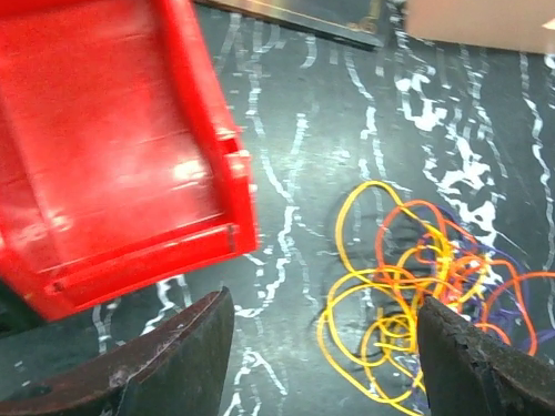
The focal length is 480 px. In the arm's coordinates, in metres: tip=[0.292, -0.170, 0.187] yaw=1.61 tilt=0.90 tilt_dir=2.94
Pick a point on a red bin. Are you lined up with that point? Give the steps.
Red bin: at (79, 129)
Where the gripper would land if lowered straight down: (250, 268)
Offset right in the image ≈ -0.101 m
Offset up in the image ≈ 0.085 m
Image right, in the arm's axes = (cos(yaw), sin(yaw)) = (cos(1.61), sin(1.61)) = (-0.039, 0.999)
Image up, in the arm's axes = (-sin(yaw), cos(yaw)) = (-0.999, -0.039)
Move = offset right × image right + offset up × image up = -0.101 × (-0.039, 0.999) + 0.085 × (-0.999, -0.039) = (-0.081, -0.104) m
Target = tip + move = (0.292, -0.170) + (-0.081, -0.104) = (0.211, -0.274) m
Length of the move = √((-0.081)² + (-0.104)²) = 0.132 m
Lined up (within 0.02 m)? 0.132 ≥ 0.02, so no
